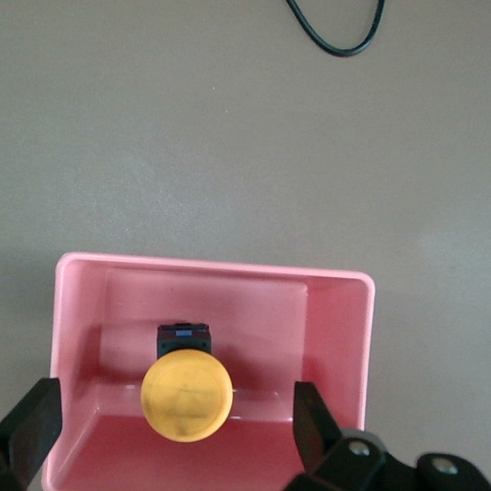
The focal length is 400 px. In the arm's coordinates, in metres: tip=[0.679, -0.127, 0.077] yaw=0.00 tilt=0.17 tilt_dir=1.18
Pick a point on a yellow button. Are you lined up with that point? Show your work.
Yellow button: pixel (186, 398)
Going straight down, the gripper lands at: (181, 390)
Error right in the image ≈ 0.002 m
Error up in the image ≈ -0.004 m
Image right, in the arm's axes = (cos(yaw), sin(yaw)) = (cos(0.00), sin(0.00)) = (1.000, 0.000)
Image up, in the arm's axes = (-sin(yaw), cos(yaw)) = (0.000, 1.000)
Move = error right × image right + error up × image up = 0.002 × (1.000, 0.000) + (-0.004) × (0.000, 1.000) = (0.002, -0.004) m
Goal = tip + move = (0.679, -0.127) + (0.002, -0.004) = (0.681, -0.131) m
Distance to move = √(0.002² + (-0.004)²) = 0.004 m
Lined up (within 0.02 m)? 0.004 < 0.02, so yes
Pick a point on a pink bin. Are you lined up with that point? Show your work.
Pink bin: pixel (338, 307)
Going straight down, the gripper lands at: (181, 390)
Error right in the image ≈ 0.084 m
Error up in the image ≈ 0.028 m
Image right, in the arm's axes = (cos(yaw), sin(yaw)) = (cos(0.00), sin(0.00)) = (1.000, 0.000)
Image up, in the arm's axes = (-sin(yaw), cos(yaw)) = (0.000, 1.000)
Move = error right × image right + error up × image up = 0.084 × (1.000, 0.000) + 0.028 × (0.000, 1.000) = (0.084, 0.028) m
Goal = tip + move = (0.679, -0.127) + (0.084, 0.028) = (0.763, -0.099) m
Distance to move = √(0.084² + 0.028²) = 0.089 m
Lined up (within 0.02 m)? 0.089 ≥ 0.02, so no
